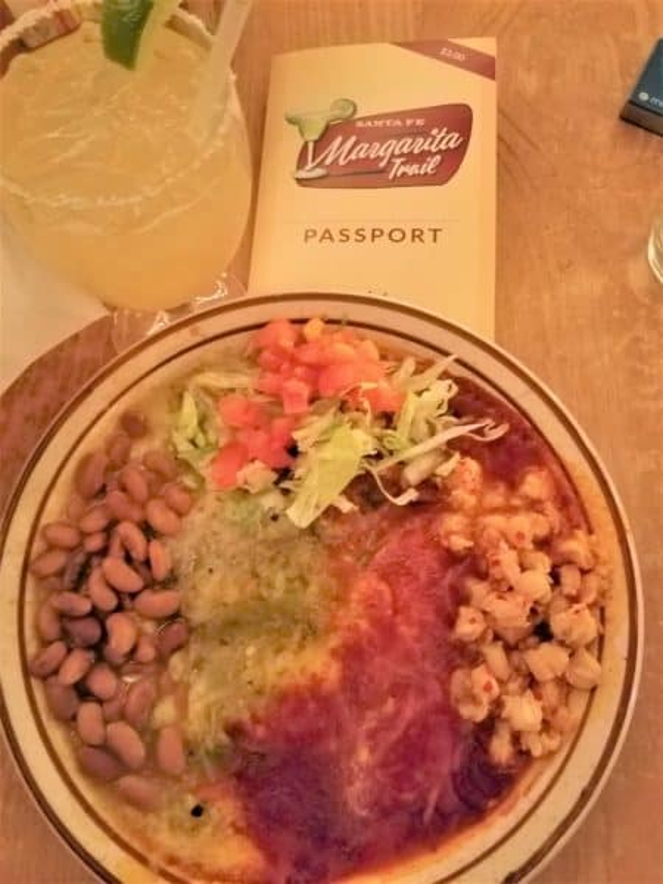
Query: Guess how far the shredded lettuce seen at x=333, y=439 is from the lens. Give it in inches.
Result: Around 25.6 inches
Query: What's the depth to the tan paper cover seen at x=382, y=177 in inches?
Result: Around 27.9 inches
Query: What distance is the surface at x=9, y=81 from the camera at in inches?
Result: Around 24.6 inches
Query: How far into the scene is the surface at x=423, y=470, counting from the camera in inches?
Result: Around 25.7 inches
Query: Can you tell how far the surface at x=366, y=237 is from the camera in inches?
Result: Around 27.5 inches
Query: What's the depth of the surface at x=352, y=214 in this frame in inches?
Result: Around 27.7 inches
